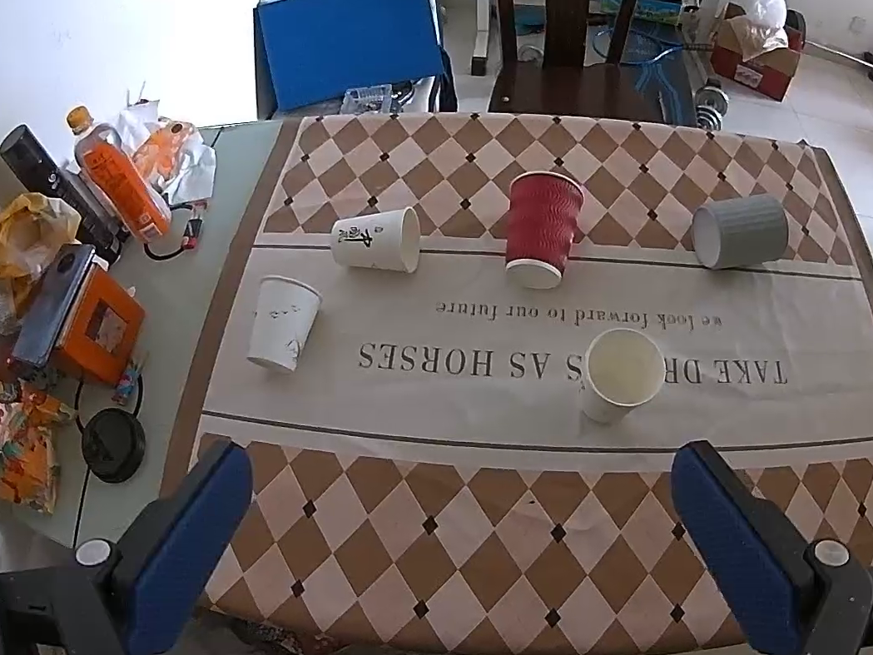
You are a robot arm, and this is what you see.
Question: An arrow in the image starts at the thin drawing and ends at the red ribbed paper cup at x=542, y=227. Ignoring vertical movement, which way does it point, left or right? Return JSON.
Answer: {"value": "right"}

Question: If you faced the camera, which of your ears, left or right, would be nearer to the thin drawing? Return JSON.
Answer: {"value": "right"}

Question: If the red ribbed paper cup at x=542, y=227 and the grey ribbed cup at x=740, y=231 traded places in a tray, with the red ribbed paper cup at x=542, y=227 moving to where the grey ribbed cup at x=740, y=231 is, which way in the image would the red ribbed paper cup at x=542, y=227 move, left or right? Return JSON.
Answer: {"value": "right"}

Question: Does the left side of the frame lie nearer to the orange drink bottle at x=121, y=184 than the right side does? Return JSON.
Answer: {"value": "yes"}

